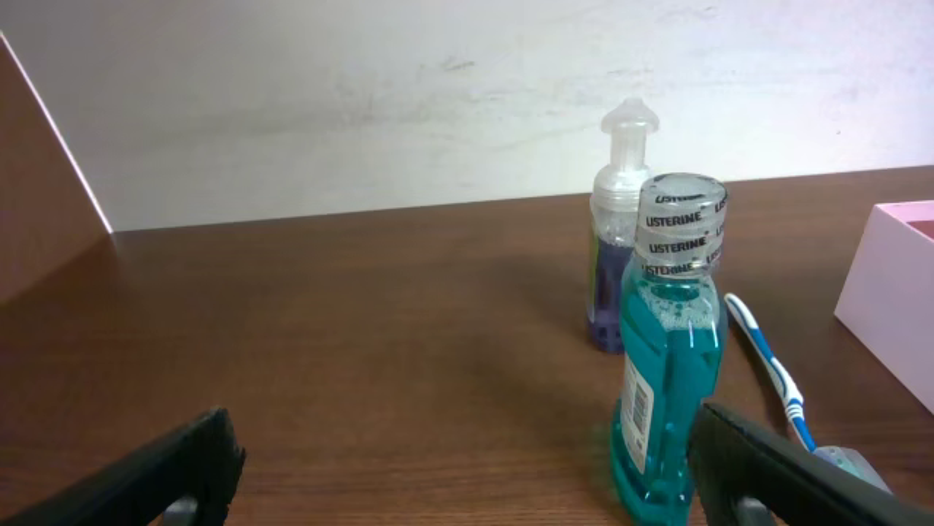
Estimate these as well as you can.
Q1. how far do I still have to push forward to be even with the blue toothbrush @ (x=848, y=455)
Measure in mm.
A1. 108

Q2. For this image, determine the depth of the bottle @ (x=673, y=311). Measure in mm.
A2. 184

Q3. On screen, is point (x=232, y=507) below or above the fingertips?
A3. below

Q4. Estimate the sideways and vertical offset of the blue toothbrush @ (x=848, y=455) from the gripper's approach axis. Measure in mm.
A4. right 202 / down 128

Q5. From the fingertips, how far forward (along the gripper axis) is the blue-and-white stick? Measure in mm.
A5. 150

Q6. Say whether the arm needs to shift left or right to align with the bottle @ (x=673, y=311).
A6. right

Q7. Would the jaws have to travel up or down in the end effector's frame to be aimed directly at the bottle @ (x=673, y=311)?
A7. down

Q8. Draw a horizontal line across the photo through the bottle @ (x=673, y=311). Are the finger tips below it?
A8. yes

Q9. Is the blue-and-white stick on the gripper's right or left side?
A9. right

